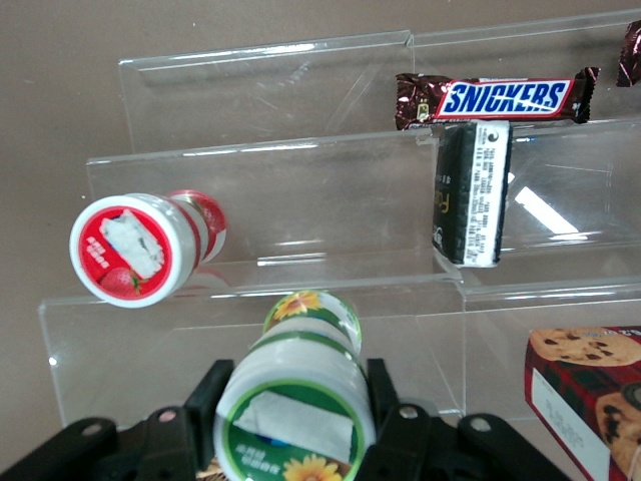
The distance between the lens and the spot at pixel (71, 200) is 354 mm.
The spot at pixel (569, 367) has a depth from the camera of 167 mm.
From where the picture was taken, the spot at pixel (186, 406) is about 113 mm away.
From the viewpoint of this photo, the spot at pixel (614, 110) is 318 mm away.
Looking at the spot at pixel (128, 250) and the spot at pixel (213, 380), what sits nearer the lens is the spot at pixel (213, 380).
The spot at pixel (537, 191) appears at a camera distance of 330 mm.
